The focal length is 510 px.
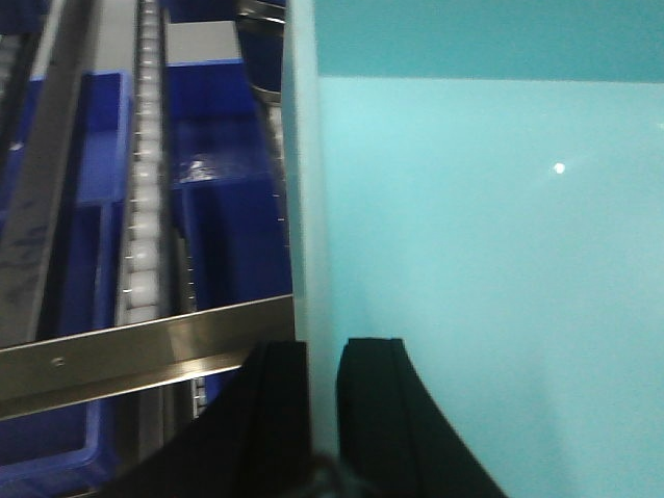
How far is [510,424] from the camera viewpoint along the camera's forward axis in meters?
0.17

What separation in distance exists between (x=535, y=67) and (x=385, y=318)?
0.428 feet

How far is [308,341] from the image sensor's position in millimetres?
104

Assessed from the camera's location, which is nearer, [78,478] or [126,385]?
[126,385]

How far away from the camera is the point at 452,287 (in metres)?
0.19

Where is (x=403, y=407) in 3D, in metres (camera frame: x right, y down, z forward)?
(0.012, 0.027, 0.089)

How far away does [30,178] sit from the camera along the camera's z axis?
0.45 meters

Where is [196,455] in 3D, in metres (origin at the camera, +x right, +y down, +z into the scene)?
(-0.019, 0.029, 0.074)

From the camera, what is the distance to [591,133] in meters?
0.22

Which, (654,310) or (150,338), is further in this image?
(150,338)

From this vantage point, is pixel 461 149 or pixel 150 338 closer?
pixel 461 149

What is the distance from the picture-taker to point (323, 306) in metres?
0.11

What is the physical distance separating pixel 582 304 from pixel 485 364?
0.05 meters

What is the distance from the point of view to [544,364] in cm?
18.5

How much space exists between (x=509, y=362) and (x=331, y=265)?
0.228 feet

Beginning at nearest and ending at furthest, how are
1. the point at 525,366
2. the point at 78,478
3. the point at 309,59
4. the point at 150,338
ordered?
the point at 309,59
the point at 525,366
the point at 150,338
the point at 78,478

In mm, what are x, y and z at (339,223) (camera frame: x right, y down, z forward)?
(3, -10, 192)

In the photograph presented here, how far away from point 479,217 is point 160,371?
0.30m

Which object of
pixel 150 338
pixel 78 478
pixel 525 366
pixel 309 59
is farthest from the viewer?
pixel 78 478

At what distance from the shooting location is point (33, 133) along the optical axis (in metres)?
0.48

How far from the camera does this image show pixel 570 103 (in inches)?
8.83

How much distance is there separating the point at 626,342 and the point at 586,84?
0.11m

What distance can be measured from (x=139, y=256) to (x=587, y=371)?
1.190 ft
